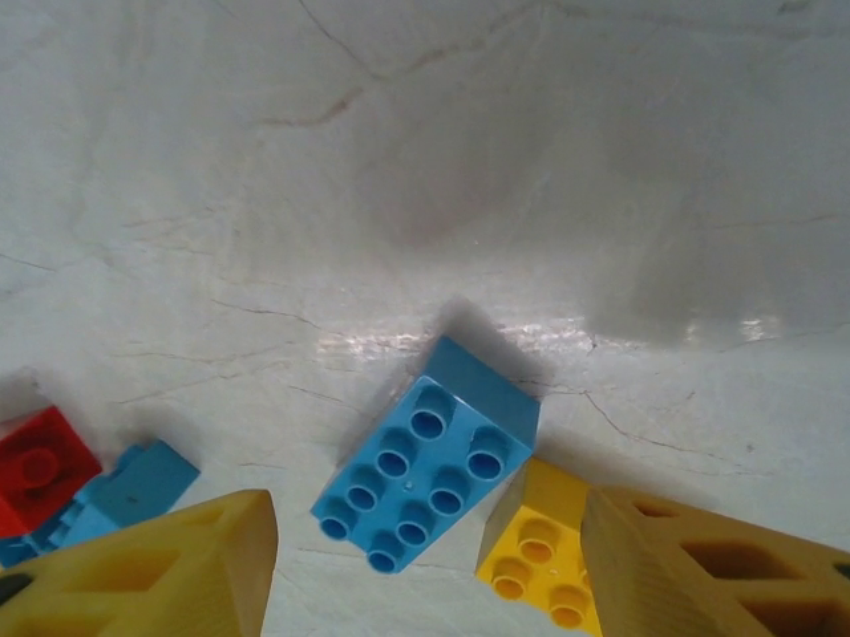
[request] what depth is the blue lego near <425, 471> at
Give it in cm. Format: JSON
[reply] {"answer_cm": 13.1}
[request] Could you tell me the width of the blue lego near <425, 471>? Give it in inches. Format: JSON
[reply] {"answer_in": 1.2}
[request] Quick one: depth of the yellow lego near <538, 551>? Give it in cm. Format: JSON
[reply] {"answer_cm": 13.1}
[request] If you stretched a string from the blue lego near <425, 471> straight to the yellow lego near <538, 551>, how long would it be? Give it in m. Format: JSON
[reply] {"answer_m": 0.035}
